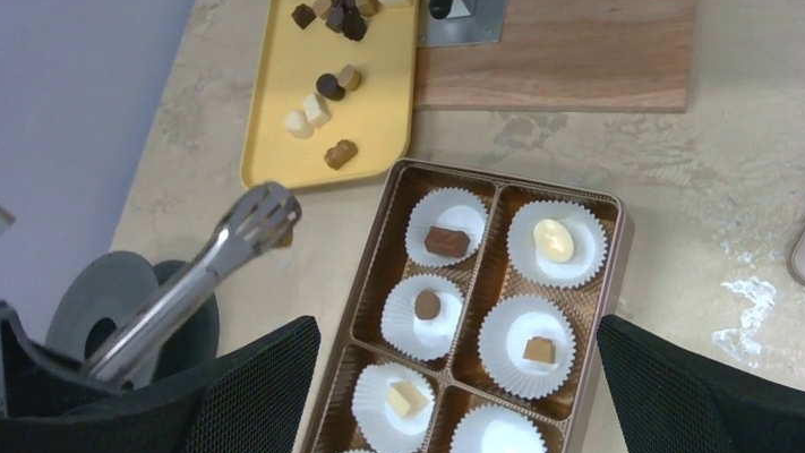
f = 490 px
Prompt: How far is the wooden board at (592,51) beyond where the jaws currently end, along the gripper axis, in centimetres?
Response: Projected onto the approach axis, the distance from the fingertips to the wooden board at (592,51) comes to 31.9 centimetres.

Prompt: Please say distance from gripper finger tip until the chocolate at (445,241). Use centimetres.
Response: The gap from the gripper tips to the chocolate at (445,241) is around 27.9 centimetres.

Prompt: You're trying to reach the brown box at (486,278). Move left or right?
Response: The brown box at (486,278) lies to the gripper's right.

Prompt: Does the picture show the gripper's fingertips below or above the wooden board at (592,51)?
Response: In the picture, the gripper's fingertips are below the wooden board at (592,51).

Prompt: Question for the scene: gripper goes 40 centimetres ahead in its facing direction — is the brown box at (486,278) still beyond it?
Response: No.

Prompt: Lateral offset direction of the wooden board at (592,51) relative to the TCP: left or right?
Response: Horizontally, the wooden board at (592,51) is offset from the gripper to the right.

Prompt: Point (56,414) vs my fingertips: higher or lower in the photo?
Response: In the photo, point (56,414) appears lower than the fingertips.

